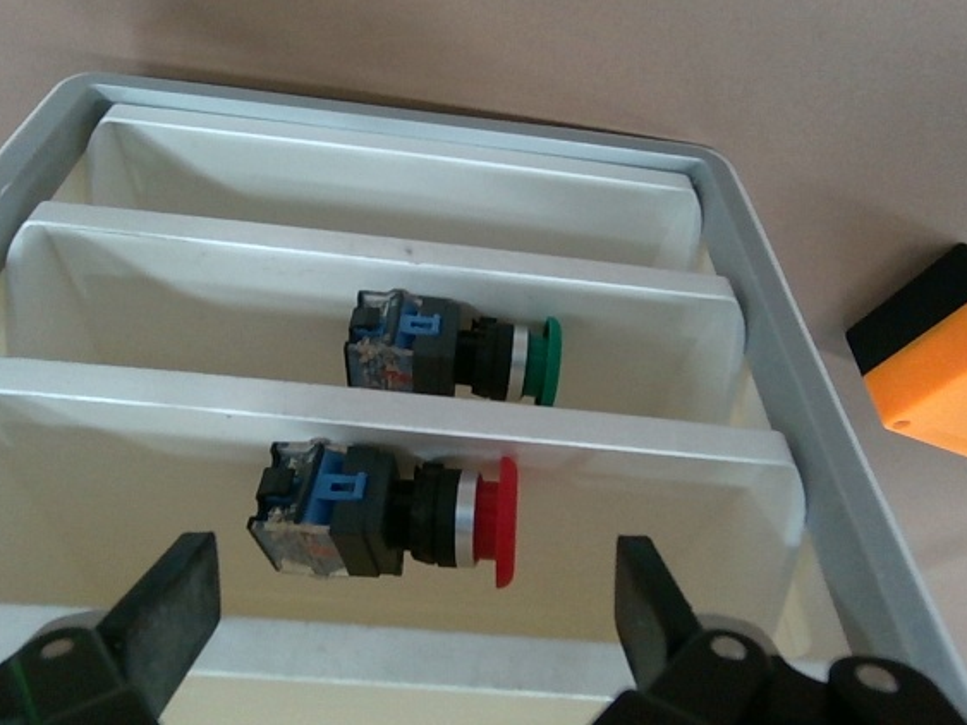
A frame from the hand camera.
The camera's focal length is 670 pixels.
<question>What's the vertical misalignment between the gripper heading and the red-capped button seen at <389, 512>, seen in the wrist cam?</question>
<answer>The up/down offset of the red-capped button seen at <389, 512> from the tool axis, in the end effector's frame, is 2 millimetres up.</answer>
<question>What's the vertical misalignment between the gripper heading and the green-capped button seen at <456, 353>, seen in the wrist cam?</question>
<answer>The up/down offset of the green-capped button seen at <456, 353> from the tool axis, in the end effector's frame, is 44 millimetres up.</answer>
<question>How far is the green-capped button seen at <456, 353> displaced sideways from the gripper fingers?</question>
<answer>The TCP must translate sideways to align with the green-capped button seen at <456, 353>, by 9 millimetres to the right.</answer>
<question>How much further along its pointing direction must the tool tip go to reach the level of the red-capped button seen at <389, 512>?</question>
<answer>Projected onto the approach axis, the distance from the fingertips to the red-capped button seen at <389, 512> comes to 33 millimetres.</answer>
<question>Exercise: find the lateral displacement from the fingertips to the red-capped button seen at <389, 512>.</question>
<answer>The off-center distance of the red-capped button seen at <389, 512> from the gripper centerline is 11 millimetres to the left.</answer>
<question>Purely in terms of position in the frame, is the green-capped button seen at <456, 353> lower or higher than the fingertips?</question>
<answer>The green-capped button seen at <456, 353> is higher in the frame.</answer>
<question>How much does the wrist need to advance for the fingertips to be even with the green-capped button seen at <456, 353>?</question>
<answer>To be level with the green-capped button seen at <456, 353>, the gripper must still advance 80 millimetres.</answer>
